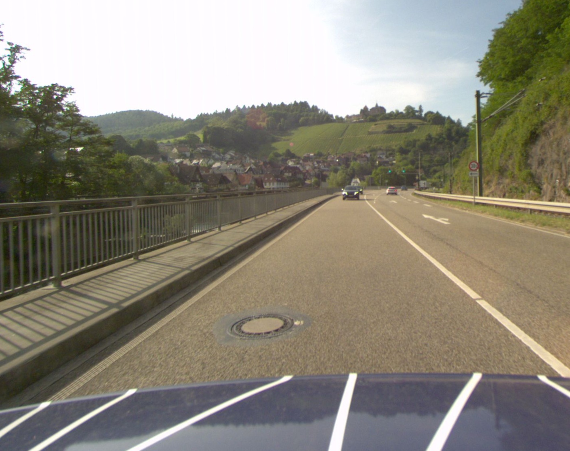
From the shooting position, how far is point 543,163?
2534cm

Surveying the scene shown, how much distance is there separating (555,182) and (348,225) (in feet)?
61.2

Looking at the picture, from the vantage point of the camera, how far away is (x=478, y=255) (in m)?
7.86

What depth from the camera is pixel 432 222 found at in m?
14.7

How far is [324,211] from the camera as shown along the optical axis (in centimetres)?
2326

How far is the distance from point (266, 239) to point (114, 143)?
4480 cm

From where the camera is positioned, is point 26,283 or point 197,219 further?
point 197,219

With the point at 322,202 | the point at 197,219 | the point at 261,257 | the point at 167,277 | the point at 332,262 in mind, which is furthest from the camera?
the point at 322,202

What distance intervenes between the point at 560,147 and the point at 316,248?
78.2ft

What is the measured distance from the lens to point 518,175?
29110mm

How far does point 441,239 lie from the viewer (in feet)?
34.4

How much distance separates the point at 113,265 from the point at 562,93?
31.1 meters

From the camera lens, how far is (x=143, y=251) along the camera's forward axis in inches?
321

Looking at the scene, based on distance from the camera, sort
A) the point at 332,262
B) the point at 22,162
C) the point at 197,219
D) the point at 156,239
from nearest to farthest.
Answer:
the point at 332,262 < the point at 156,239 < the point at 197,219 < the point at 22,162

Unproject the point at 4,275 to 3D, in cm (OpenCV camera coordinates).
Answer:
(-322, 55, 516)

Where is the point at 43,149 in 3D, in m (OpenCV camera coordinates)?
(-23.86, -8.02, 42.37)

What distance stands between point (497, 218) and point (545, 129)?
17.3m

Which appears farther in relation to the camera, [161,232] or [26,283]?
[161,232]

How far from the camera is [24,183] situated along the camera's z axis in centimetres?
4004

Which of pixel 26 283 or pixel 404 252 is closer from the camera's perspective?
pixel 26 283

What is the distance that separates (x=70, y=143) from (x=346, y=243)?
44.9 metres

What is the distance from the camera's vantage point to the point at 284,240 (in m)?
11.9

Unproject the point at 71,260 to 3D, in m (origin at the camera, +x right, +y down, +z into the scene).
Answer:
(-3.05, 0.47, 6.26)
